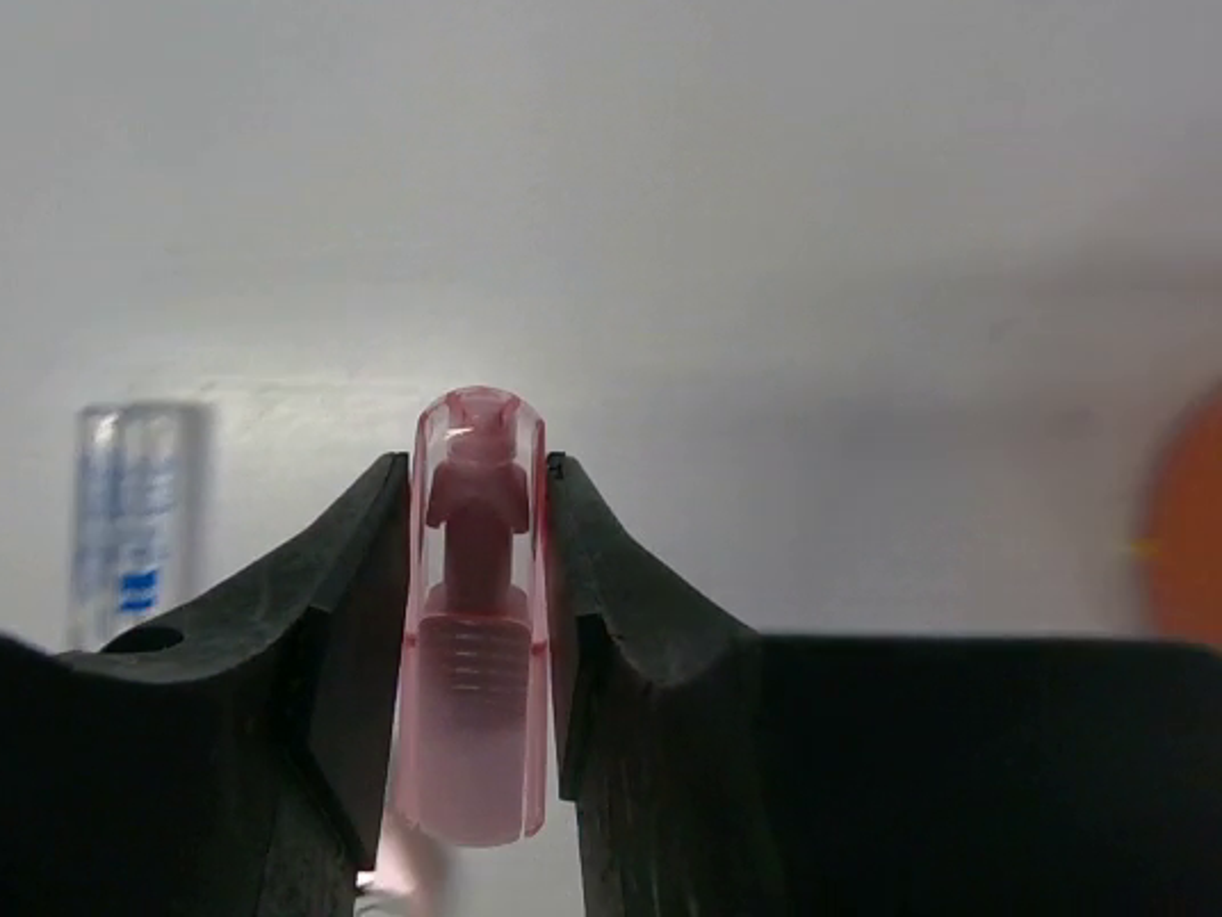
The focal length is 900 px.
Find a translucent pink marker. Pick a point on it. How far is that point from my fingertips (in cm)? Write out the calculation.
Where the fingertips would meet: at (477, 478), depth ≈ 14.9 cm
Translucent pink marker: at (475, 653), depth ≈ 14.8 cm
Ahead = object depth - fingertip depth = 14.8 - 14.9 = -0.1 cm
Right of the fingertips ≈ 0.0 cm
Down from the fingertips ≈ 2.9 cm
Straight-line distance = √(ahead² + right² + down²) = √((-0.1)² + 0.0² + 2.9²) = 2.9 cm
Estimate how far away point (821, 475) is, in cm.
29.8
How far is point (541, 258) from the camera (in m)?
0.311
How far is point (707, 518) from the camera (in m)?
0.302
